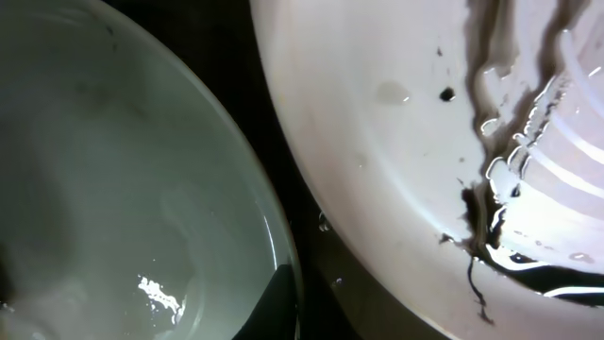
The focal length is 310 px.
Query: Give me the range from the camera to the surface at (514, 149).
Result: 8.0 cm
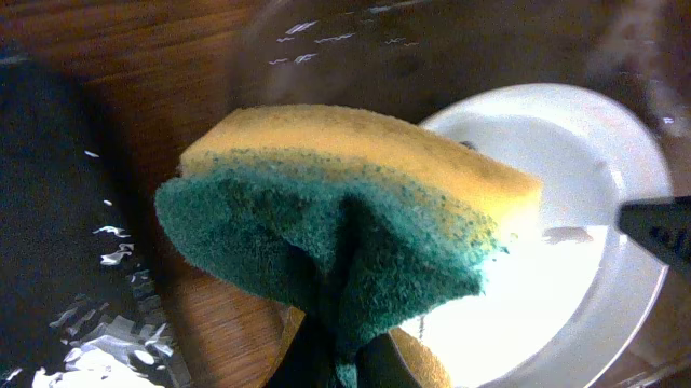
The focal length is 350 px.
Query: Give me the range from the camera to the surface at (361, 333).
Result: 7.0 cm
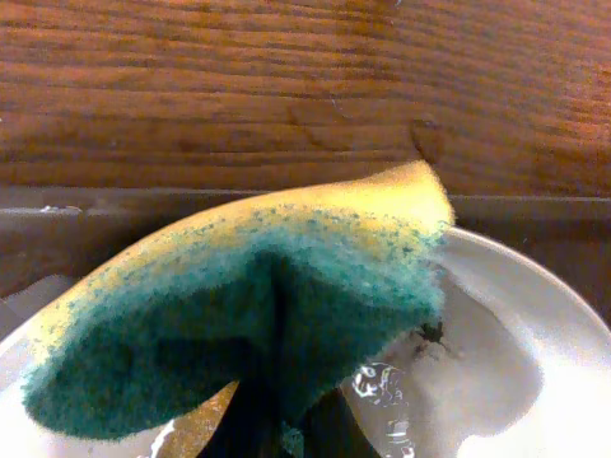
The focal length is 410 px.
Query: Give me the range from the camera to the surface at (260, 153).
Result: 10.5 cm
